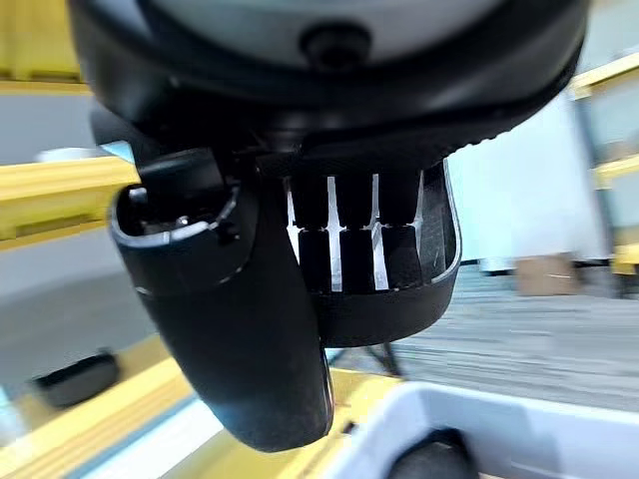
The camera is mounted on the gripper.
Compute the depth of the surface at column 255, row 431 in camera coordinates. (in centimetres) 9.4
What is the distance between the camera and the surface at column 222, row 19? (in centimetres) 4.1
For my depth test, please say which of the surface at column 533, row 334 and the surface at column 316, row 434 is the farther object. surface at column 533, row 334
